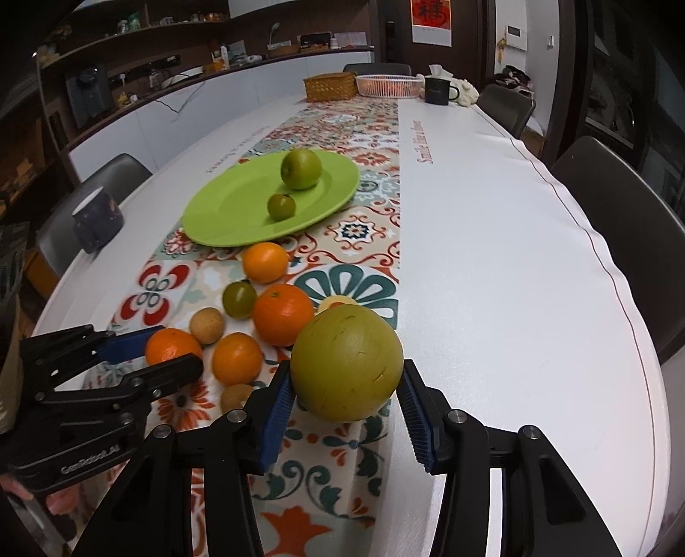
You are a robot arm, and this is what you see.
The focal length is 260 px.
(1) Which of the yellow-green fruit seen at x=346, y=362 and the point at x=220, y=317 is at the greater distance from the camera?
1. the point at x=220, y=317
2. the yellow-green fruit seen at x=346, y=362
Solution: 1
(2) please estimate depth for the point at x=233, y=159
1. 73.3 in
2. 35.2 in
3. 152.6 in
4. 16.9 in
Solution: 4
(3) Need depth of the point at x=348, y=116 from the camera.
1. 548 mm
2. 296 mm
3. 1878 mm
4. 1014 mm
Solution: 1
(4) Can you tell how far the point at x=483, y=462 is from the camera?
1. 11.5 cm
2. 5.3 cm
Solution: 2
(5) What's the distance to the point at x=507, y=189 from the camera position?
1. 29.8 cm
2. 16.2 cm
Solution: 1
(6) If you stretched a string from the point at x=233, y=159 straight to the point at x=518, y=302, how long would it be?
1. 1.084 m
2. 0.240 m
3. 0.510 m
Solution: 3
